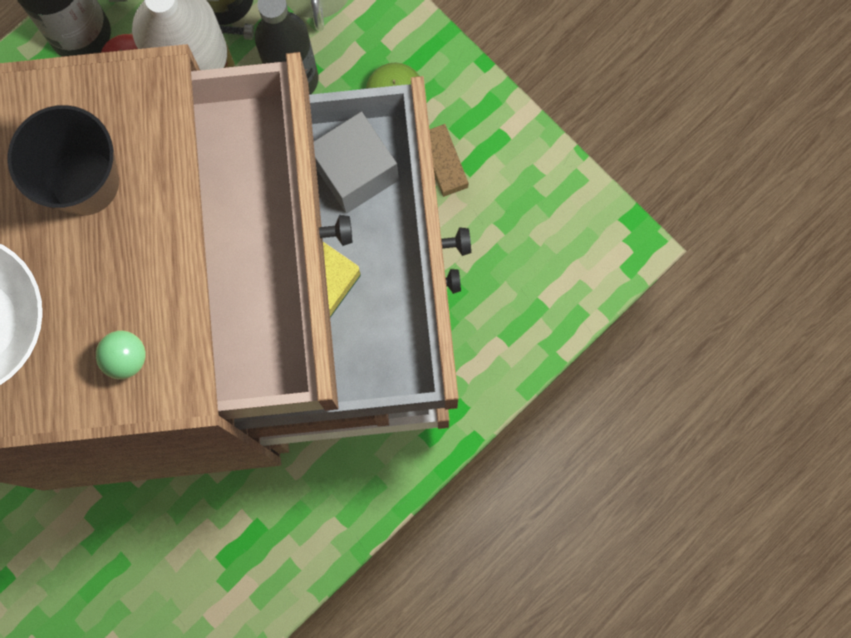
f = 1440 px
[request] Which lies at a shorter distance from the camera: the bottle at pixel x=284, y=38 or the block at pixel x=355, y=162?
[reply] The block.
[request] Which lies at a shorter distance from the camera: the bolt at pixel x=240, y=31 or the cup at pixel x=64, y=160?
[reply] The cup.
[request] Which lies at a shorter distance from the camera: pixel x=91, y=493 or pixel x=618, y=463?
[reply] Pixel x=91, y=493.
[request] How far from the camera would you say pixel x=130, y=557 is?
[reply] 5.4 ft.
